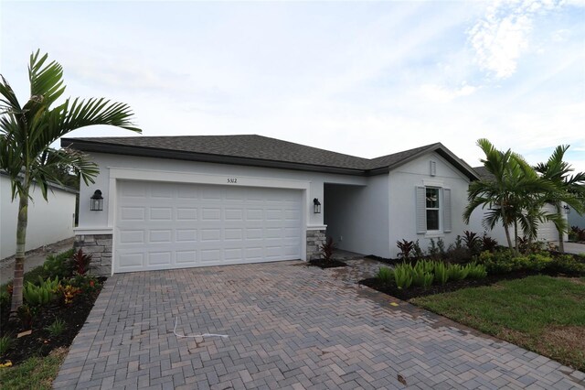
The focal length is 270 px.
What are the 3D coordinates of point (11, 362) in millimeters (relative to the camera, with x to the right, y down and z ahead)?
(-2993, 1786, 2887)

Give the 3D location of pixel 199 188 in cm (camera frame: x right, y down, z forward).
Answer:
(-261, -19, 762)

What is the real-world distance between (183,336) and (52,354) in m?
1.38

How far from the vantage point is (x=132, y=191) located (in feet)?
22.7

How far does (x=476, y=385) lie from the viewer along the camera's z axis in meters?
2.65

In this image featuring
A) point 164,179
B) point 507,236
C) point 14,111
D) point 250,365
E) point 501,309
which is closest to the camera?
point 250,365

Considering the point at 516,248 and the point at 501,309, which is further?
the point at 516,248

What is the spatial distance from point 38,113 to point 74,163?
1.01 m

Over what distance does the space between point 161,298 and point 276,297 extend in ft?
6.99

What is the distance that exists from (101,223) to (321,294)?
541 cm

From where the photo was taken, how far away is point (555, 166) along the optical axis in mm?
8523

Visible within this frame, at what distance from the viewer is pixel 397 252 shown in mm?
9359

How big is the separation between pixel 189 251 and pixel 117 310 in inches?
118

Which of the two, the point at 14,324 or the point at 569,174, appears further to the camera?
the point at 569,174

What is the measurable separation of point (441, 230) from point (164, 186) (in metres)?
9.79

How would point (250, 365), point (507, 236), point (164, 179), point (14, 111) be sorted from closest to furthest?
point (250, 365), point (14, 111), point (164, 179), point (507, 236)

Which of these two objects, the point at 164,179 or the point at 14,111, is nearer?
the point at 14,111

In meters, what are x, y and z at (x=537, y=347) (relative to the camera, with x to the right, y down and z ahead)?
(3.07, 1.90, 3.39)

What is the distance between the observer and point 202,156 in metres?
7.30

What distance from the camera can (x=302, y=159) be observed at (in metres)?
9.05

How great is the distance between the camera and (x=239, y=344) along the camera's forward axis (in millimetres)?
3391

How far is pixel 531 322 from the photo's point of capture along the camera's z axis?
412 cm

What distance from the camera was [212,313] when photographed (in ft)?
14.4
